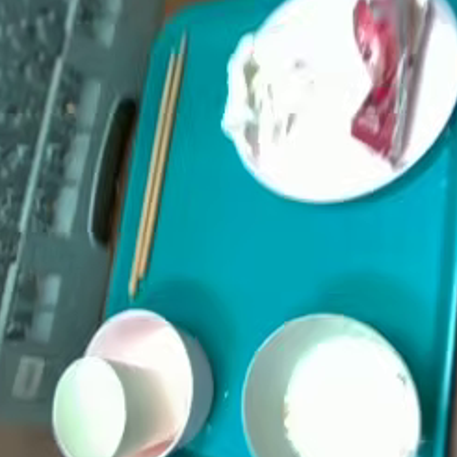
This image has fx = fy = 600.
What's the minimum gripper opening that fits around the cup?
1) 0.043 m
2) 0.021 m
3) 0.088 m
4) 0.010 m

3

What's the camera's distance to the cup?
1) 0.659 m
2) 0.988 m
3) 0.293 m
4) 0.439 m

4

